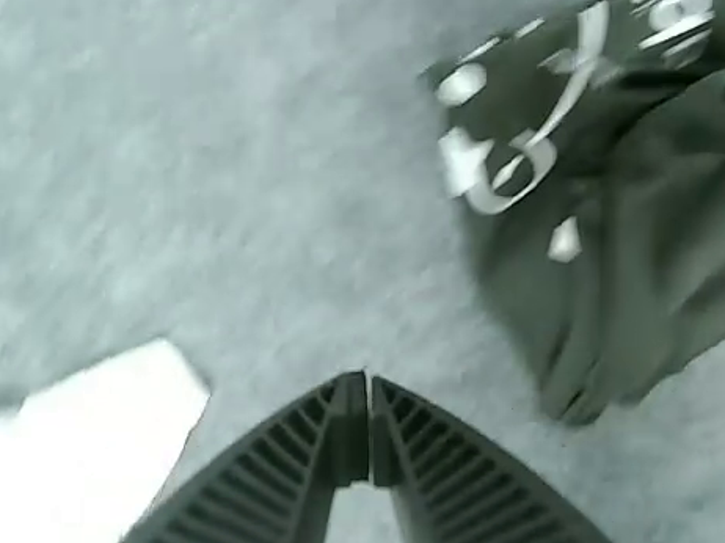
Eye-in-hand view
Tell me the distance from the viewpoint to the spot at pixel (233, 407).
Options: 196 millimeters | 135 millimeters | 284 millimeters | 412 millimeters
284 millimeters
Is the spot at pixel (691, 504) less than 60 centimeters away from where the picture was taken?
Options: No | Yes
Yes
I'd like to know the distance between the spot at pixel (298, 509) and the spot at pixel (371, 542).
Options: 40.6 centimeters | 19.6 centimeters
19.6 centimeters
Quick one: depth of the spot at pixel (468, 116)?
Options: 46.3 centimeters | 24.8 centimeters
24.8 centimeters
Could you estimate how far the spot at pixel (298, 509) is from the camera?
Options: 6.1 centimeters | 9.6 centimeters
9.6 centimeters
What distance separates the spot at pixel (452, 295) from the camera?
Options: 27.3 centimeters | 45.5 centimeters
27.3 centimeters
